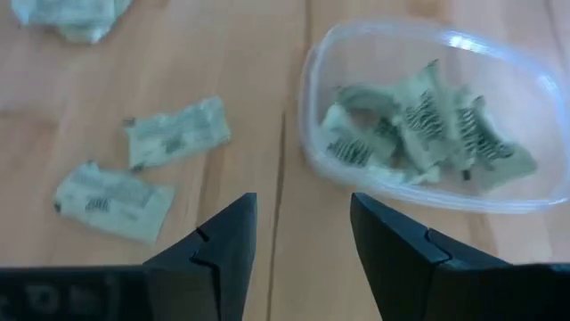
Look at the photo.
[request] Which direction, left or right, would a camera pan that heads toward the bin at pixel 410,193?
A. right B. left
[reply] A
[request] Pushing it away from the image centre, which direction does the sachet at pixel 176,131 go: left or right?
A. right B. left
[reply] B
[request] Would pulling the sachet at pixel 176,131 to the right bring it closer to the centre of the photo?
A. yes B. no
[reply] A
